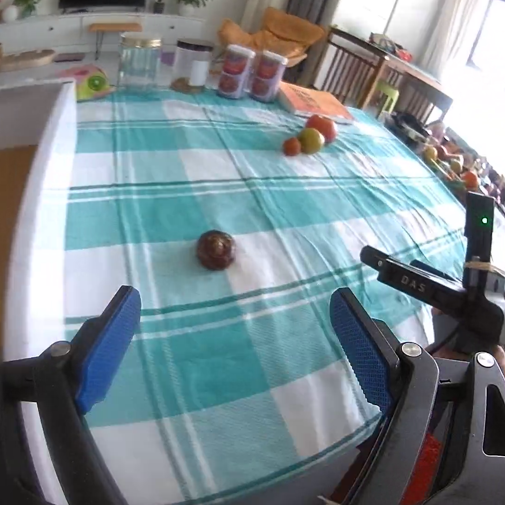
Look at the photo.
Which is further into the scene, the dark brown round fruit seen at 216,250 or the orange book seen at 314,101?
My answer is the orange book.

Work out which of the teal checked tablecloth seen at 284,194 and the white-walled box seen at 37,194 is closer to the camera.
It's the white-walled box.

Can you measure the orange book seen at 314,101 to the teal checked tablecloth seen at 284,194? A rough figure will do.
approx 41 cm

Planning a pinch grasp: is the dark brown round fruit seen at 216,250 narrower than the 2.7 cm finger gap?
No

